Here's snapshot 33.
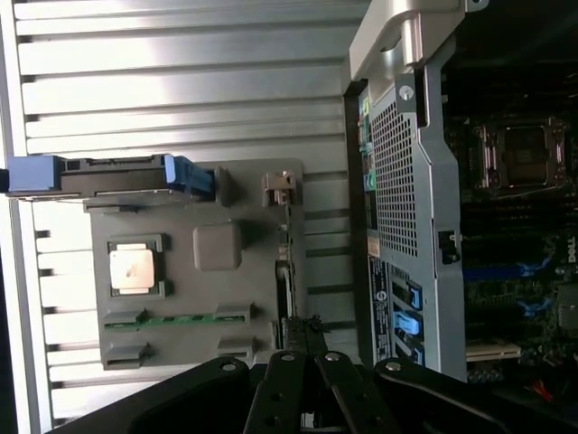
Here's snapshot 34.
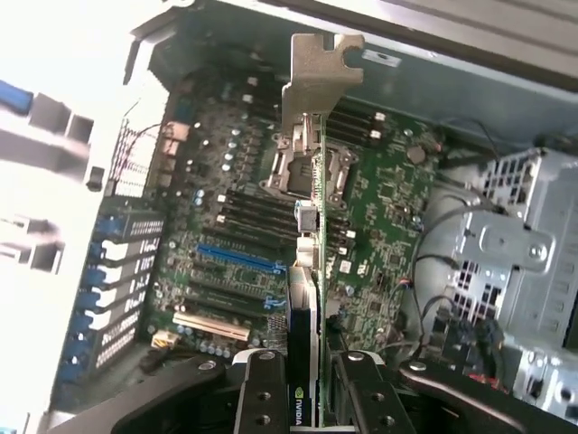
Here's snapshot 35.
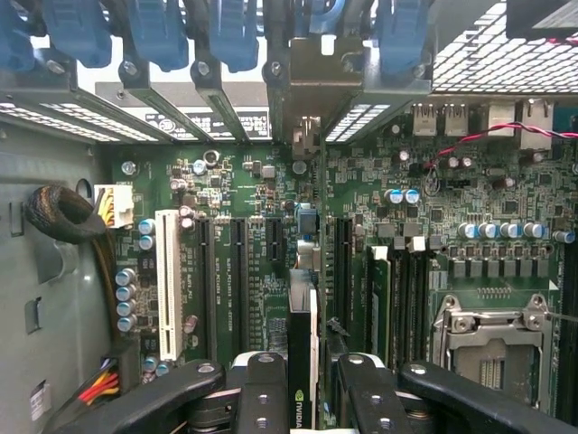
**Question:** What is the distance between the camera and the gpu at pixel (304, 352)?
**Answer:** About 12.4 centimeters

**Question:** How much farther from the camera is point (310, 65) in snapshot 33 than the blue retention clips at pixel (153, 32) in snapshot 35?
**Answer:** 28.5 centimeters

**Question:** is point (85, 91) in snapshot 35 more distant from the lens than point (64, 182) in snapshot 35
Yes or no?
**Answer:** No

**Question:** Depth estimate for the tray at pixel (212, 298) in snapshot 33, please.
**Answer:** About 36.8 centimeters

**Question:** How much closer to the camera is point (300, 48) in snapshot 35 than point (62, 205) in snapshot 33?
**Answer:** 27.3 centimeters

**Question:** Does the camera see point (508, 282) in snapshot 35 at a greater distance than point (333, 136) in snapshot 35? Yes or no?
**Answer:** Yes

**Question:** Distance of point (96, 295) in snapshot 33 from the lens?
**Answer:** About 36.4 centimeters

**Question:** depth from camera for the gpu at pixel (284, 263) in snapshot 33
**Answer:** About 30.0 centimeters

